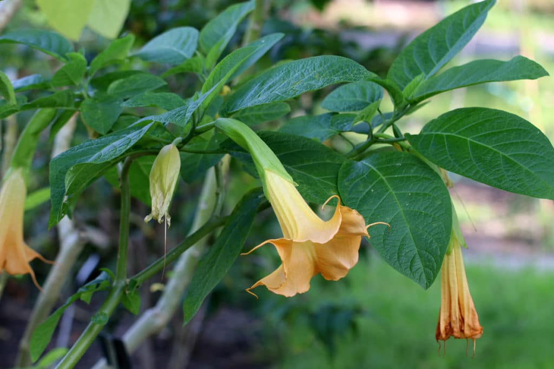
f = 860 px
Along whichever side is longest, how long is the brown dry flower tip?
Best guess, 15.2 centimeters.
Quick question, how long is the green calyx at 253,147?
Best guess, 10.5 centimeters.
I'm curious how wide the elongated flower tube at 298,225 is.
I'd say 11.0 centimeters.
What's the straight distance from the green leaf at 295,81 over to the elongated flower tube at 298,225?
Estimated: 14.9 centimeters.
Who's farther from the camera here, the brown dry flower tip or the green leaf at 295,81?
The brown dry flower tip, I'd say.
